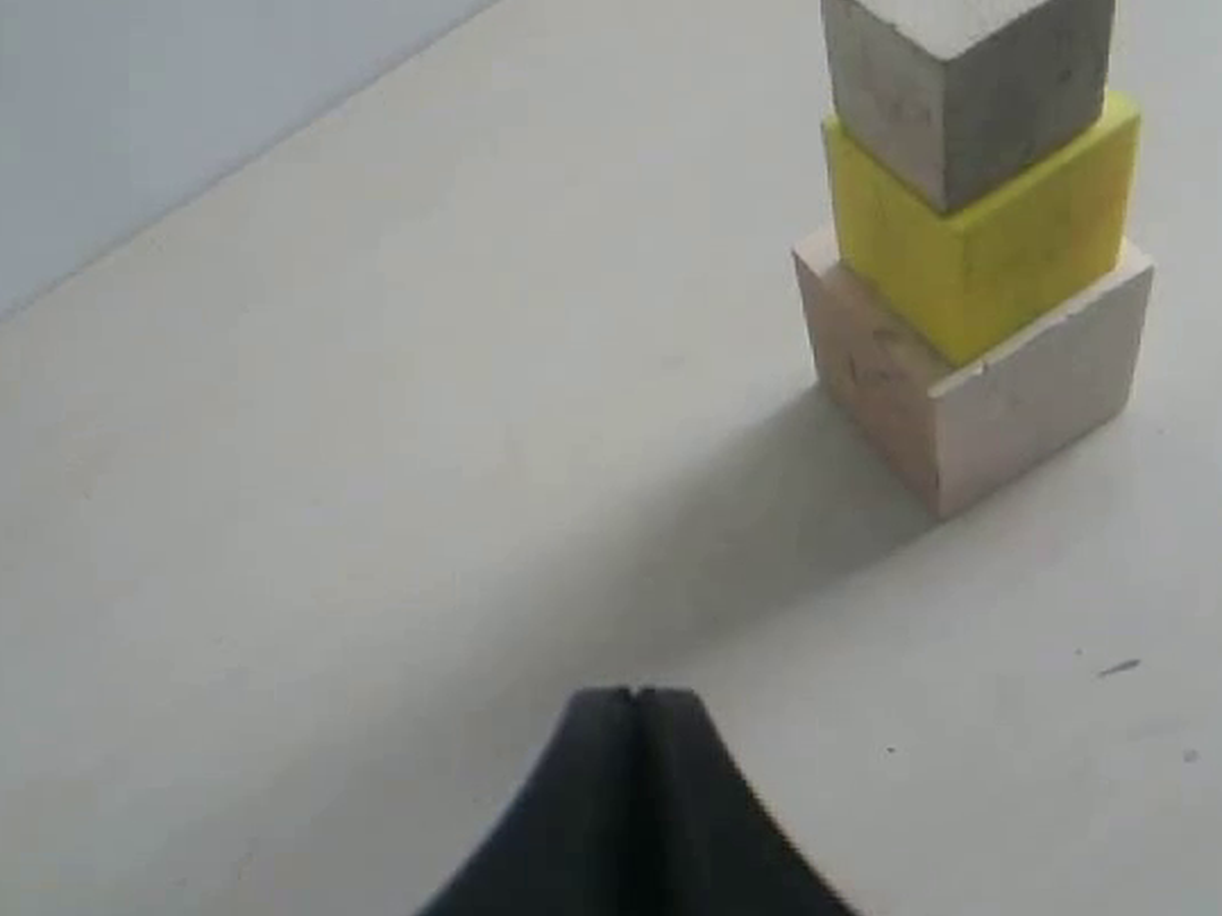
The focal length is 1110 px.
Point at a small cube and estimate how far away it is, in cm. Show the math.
Position in the image: (962, 78)
Edge pixels: (835, 97), (1102, 97)
Size in the image = 1102 - 835 = 267 px
True size ~ 6.7 cm
Depth = focal length * true size / size in the image = 1110 * 6.7 / 267 = 27.9 cm
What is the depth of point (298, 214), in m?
0.587
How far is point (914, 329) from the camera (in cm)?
34.8
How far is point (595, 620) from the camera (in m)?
0.418
